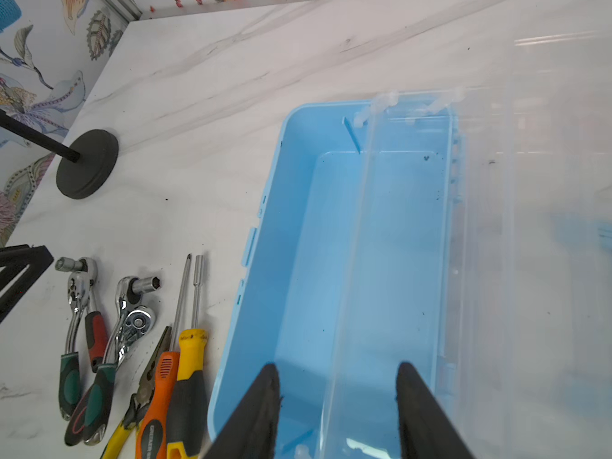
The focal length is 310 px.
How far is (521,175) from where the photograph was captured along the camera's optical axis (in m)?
0.252

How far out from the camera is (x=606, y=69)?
24.4 centimetres

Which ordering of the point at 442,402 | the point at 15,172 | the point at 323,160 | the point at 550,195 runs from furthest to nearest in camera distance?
1. the point at 15,172
2. the point at 323,160
3. the point at 550,195
4. the point at 442,402

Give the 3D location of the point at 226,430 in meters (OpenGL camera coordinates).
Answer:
(-0.017, -0.041, -0.073)

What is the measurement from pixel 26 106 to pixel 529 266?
0.800m

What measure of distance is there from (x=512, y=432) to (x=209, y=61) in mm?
562

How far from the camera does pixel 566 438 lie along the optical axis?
197mm

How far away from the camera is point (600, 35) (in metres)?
0.254

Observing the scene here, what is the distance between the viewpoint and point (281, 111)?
394 mm

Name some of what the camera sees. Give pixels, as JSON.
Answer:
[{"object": "clear insert", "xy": [382, 281]}]

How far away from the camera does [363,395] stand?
258 mm

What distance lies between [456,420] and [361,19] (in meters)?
0.427

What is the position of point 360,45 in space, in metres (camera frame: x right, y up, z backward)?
(0.071, 0.222, -0.372)

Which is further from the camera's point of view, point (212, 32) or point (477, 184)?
point (212, 32)

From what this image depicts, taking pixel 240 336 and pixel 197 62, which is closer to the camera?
pixel 240 336

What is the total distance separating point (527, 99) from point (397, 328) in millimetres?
239

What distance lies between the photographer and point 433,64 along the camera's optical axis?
0.321 metres

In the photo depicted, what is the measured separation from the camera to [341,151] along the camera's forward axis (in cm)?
33.1
